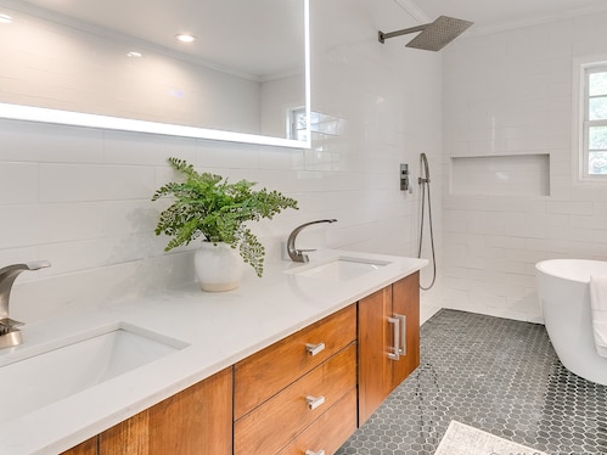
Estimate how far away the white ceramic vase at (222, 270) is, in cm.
132.6
